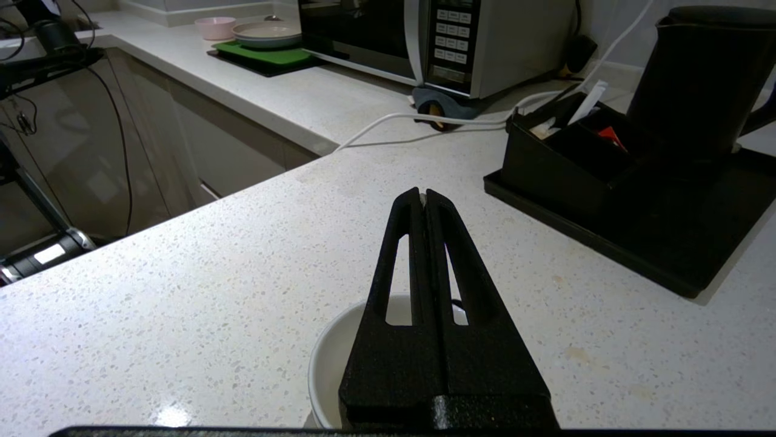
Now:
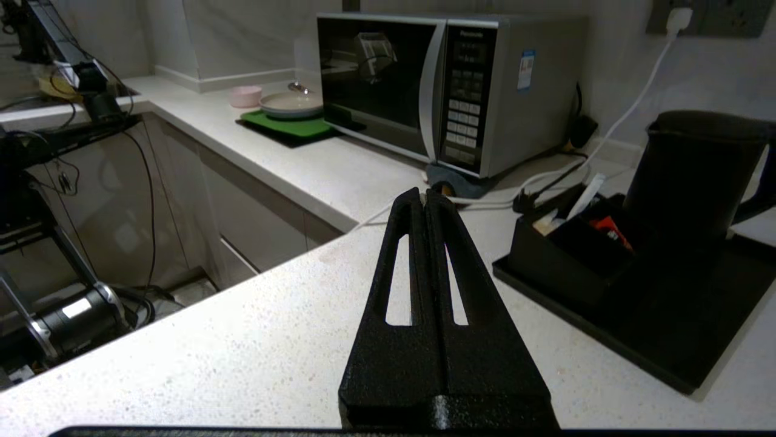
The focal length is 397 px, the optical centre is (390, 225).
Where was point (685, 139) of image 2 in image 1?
[700, 32]
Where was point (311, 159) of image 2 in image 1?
[289, 86]
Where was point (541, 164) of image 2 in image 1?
[535, 88]
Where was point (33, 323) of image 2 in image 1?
[3, 269]
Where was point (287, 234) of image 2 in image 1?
[265, 166]
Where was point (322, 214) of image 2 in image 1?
[301, 140]
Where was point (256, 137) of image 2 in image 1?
[229, 67]
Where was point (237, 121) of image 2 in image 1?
[210, 52]
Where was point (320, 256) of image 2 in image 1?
[297, 176]
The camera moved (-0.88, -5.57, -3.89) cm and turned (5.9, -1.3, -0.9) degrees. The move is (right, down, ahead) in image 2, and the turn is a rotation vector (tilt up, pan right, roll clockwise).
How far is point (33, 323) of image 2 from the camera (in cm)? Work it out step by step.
Match in image 1: (3, 269)
Lens distortion: small
Without the rotation = (3, 269) rotated by (-5.9, 1.3, 0.9) degrees = (13, 304)
Disparity in x = 13 - 33 = -20 px
Pixels from centre = 13 - 390 = -377 px
Depth = (focal length × move right - pixels from centre × move ahead) / disparity = (397 × (-0.88) - (-377) × (-3.89)) / (-20) = (-349.36 - 1466.53) / (-20) = -1815.89 / (-20) = 90.8 cm
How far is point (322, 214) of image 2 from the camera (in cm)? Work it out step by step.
Match in image 1: (301, 140)
Lens distortion: small
Without the rotation = (301, 140) rotated by (-5.9, 1.3, 0.9) degrees = (313, 181)
Disparity in y = 181 - 214 = -33 px
Pixels from centre = 181 - 225 = -44 px
Depth = (focal length × move down - pixels from centre × move ahead) / disparity = (397 × (-5.57) - (-44) × (-3.89)) / (-33) = (-2211.29 - 171.16) / (-33) = -2382.45 / (-33) = 72.2 cm
